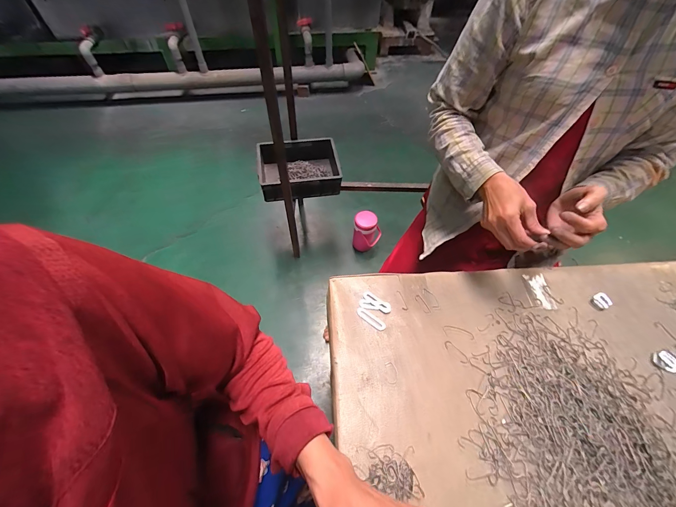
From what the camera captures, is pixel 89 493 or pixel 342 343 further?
pixel 342 343

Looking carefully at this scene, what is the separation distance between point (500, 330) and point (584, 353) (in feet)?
0.45

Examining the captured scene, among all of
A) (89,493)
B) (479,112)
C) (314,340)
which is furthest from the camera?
(314,340)

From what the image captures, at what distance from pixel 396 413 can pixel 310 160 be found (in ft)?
3.95

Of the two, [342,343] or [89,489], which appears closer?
[89,489]

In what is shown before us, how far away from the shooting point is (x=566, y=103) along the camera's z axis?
0.44 metres

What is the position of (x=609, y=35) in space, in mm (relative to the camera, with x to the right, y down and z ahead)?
(376, -301, 401)

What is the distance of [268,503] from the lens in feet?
1.47

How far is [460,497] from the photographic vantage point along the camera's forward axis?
14.95 inches

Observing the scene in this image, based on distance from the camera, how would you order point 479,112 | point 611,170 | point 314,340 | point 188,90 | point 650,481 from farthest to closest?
point 188,90, point 314,340, point 479,112, point 611,170, point 650,481

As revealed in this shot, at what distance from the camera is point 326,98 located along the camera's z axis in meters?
2.51

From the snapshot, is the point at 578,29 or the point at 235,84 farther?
the point at 235,84

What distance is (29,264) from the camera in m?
0.14

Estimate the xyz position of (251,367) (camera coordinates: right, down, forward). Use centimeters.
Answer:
(-9.5, 12.5, 31.7)

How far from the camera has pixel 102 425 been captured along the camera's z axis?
0.13 metres

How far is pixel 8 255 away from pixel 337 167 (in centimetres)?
125.6

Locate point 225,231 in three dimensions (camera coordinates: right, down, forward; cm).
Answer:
(-66.0, -13.2, 170.9)

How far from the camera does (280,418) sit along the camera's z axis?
0.918 ft

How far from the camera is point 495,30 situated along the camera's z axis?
0.46 m

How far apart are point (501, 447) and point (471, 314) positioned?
0.654 feet

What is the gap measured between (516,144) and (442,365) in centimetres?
40.2

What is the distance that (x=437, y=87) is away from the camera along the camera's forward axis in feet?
1.85

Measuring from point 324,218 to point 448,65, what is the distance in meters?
1.24
